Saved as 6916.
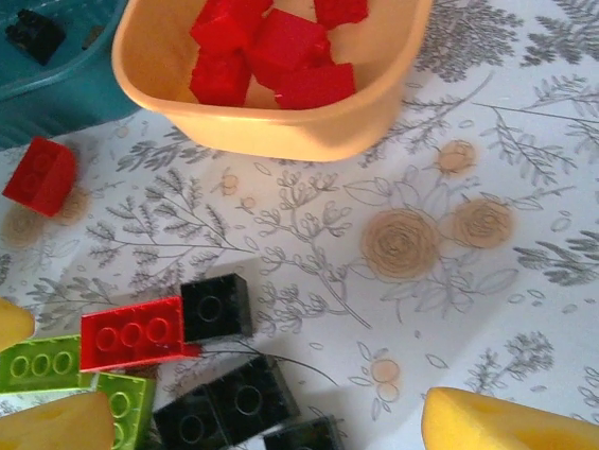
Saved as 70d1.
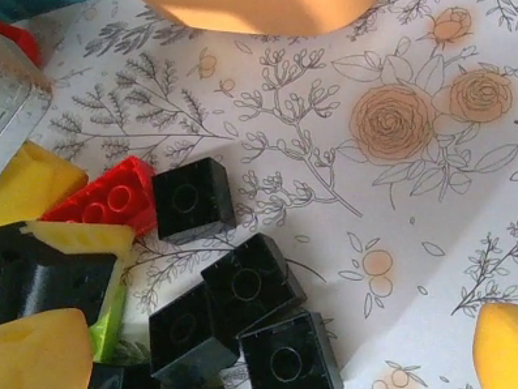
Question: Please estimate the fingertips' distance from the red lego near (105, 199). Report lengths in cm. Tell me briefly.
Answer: It measures 17.7 centimetres.

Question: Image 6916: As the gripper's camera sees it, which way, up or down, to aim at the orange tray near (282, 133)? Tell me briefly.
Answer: Up, as the camera sees it.

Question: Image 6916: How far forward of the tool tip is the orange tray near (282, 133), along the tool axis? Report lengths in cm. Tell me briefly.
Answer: Roughly 13.6 centimetres ahead of the tips.

